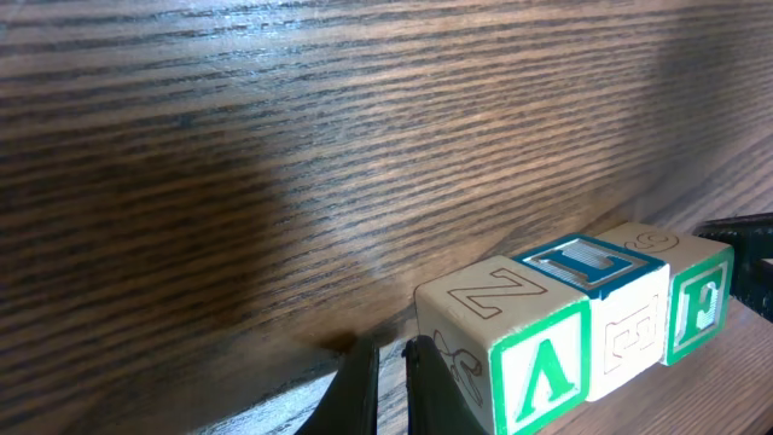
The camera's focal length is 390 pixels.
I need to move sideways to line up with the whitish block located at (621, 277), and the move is 5.9 cm right.
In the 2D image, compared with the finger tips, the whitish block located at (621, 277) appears higher.
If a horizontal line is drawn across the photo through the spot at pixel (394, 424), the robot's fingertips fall above it.
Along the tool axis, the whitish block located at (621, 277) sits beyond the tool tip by 1.1 cm.
